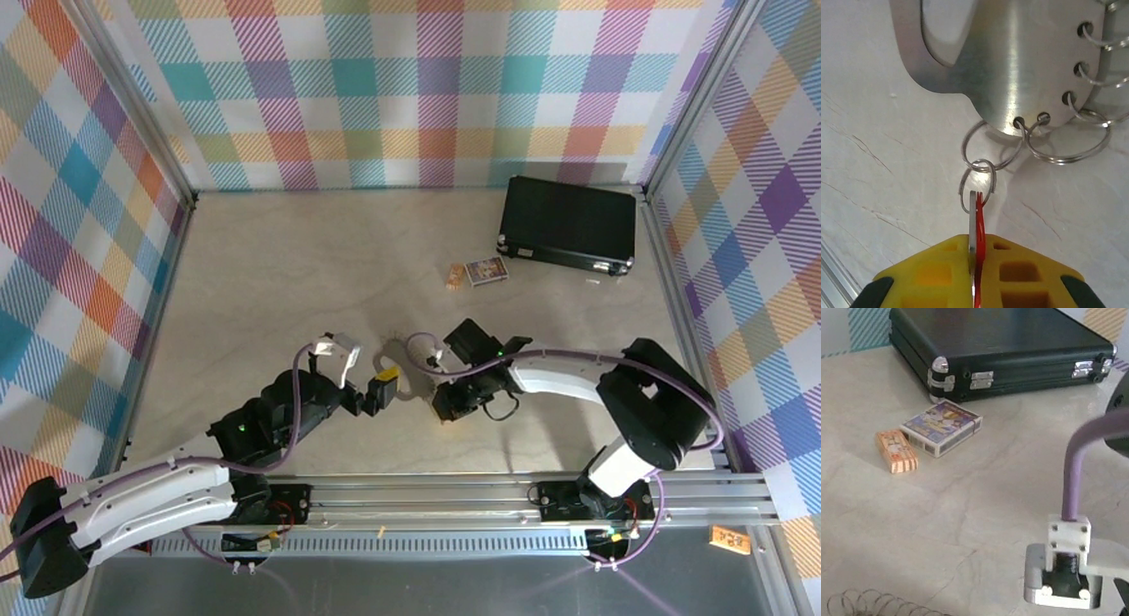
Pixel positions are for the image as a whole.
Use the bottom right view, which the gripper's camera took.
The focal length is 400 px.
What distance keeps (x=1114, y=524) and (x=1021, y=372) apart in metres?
0.26

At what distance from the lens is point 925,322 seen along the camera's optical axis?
0.59 m

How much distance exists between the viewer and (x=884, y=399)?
53.9 centimetres

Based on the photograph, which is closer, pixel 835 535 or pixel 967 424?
pixel 835 535

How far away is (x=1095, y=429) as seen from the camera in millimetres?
129

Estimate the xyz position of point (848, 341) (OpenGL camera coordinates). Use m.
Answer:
(-0.209, 0.199, -0.665)

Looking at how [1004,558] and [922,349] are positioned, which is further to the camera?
[922,349]

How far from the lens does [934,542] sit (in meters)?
0.35

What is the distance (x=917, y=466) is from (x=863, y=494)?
0.07 metres

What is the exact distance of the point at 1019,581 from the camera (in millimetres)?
333

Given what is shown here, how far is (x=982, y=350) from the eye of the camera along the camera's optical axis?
53.8cm

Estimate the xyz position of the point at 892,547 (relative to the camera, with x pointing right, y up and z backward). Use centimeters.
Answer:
(-7.3, -7.4, -34.2)

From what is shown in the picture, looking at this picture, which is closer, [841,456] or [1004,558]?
[1004,558]

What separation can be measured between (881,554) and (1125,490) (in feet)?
0.90

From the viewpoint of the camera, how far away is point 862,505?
0.38 m

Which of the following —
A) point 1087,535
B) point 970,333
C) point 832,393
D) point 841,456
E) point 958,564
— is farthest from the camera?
point 970,333

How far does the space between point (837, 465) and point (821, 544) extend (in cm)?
10.9

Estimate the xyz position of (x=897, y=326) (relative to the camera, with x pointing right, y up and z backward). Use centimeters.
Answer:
(-11.5, 20.2, -60.7)

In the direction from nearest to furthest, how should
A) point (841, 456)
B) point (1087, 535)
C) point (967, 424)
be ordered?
point (1087, 535)
point (841, 456)
point (967, 424)

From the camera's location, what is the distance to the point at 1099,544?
0.23 meters

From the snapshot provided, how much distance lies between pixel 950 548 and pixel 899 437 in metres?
0.16

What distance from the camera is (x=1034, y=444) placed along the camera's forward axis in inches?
19.67

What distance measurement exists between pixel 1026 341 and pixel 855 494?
343mm
